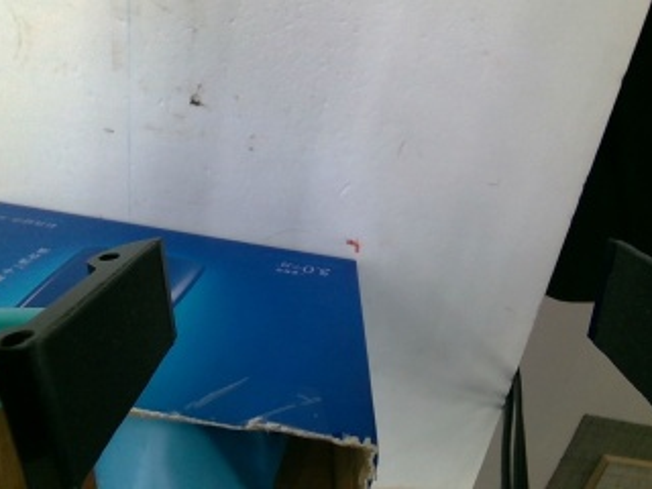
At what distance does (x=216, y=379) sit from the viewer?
16.8cm

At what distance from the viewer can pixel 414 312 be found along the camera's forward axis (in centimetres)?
31.9

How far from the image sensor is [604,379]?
99.7 cm

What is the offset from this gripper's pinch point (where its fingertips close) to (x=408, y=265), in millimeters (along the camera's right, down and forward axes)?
(43, 9, 194)

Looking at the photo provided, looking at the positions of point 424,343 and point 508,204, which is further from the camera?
point 424,343

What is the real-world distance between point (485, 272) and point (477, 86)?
12.5 cm

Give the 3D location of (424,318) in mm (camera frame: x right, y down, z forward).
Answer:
(73, 54, 321)

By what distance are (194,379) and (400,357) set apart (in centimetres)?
20.1

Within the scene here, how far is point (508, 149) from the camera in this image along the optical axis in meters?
0.278

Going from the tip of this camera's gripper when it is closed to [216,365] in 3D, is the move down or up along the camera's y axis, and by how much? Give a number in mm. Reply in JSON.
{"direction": "down", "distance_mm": 42}

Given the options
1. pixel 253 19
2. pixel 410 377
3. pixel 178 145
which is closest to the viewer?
pixel 253 19

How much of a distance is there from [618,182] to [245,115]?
31.3 cm

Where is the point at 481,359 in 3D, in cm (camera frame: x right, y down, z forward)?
(12.0, 8.8, 33.3)

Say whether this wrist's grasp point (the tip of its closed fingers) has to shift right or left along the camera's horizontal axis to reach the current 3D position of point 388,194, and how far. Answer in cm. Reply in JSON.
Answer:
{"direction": "right", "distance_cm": 2.7}

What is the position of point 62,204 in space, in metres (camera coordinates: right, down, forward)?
(-0.172, -0.026, 0.292)

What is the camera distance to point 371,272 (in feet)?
1.012

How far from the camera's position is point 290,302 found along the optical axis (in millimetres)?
234

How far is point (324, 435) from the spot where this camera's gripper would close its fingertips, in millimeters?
73

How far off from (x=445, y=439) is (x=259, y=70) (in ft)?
1.029

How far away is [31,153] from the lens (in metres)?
0.281

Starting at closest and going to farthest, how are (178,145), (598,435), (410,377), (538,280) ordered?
(178,145) < (538,280) < (410,377) < (598,435)

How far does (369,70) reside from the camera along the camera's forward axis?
0.262m

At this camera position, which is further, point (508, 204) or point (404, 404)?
point (404, 404)

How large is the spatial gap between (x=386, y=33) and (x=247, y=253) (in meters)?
0.157

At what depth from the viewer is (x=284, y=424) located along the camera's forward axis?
0.153m

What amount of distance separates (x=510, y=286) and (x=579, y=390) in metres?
0.889

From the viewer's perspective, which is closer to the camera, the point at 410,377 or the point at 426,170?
the point at 426,170
